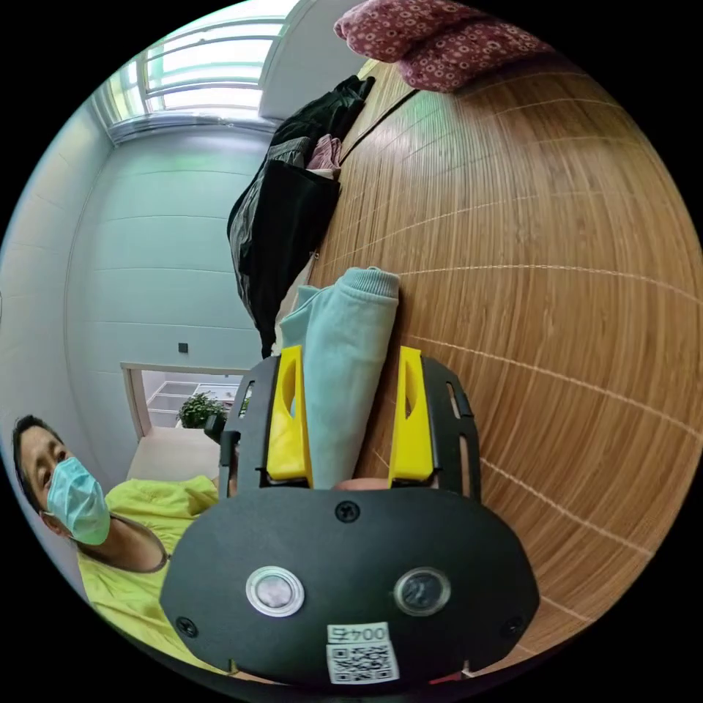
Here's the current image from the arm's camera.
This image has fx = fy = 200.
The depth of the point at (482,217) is 136 mm.
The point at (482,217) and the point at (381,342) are 167 mm apart.
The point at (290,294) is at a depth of 723 mm.
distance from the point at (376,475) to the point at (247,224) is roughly 968 mm
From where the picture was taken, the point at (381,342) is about 225 mm away.
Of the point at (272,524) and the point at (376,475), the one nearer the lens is the point at (272,524).
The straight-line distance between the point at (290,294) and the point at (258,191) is 455 mm.
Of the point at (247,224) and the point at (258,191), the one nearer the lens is the point at (258,191).
